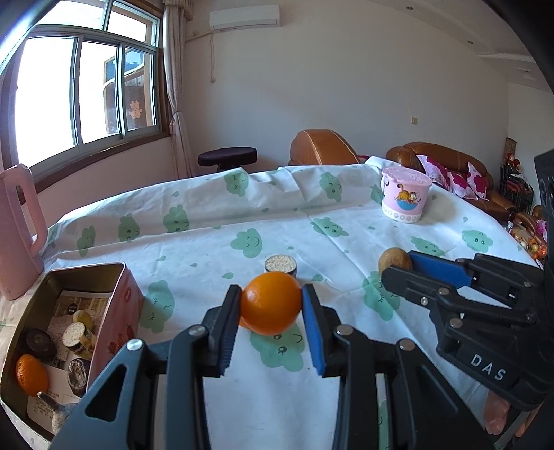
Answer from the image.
- What's the distance to the orange seen at (270, 303) from the camera position? No need to be exact.
- approximately 11 centimeters
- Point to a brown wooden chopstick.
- brown wooden chopstick not found
- Measure the point at (257, 361) to the point at (357, 251), straight line. No need to be exact.
- approximately 19 centimeters
